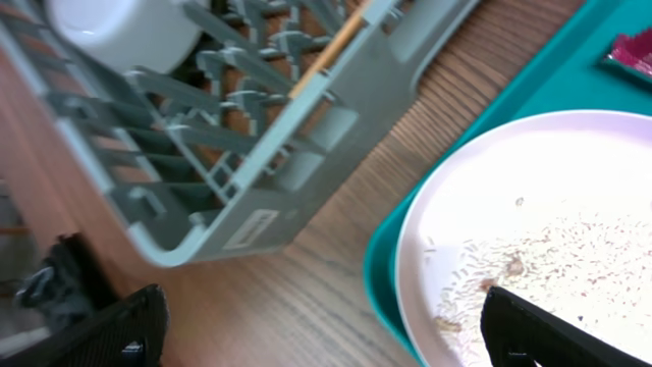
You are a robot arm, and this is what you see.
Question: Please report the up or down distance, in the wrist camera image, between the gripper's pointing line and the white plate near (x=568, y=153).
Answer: up by 1.0 cm

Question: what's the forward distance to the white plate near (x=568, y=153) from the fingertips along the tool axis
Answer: 10.2 cm

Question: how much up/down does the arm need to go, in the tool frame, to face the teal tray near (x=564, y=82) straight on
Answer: up by 4.4 cm

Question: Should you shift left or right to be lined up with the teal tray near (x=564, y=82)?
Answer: right

